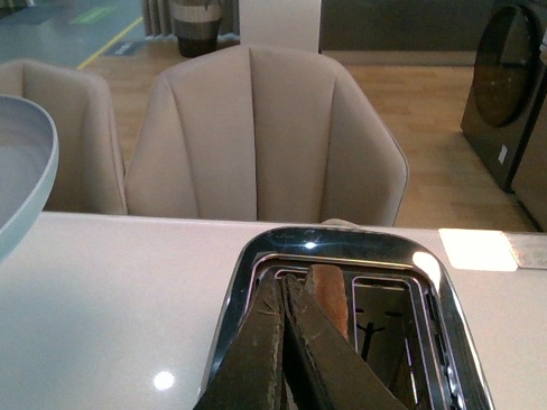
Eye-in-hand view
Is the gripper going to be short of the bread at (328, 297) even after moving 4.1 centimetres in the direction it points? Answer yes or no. Yes
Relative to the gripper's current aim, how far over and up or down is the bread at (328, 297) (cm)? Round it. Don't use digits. Right four centimetres, then down ten centimetres
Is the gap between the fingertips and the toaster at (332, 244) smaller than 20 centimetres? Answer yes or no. No
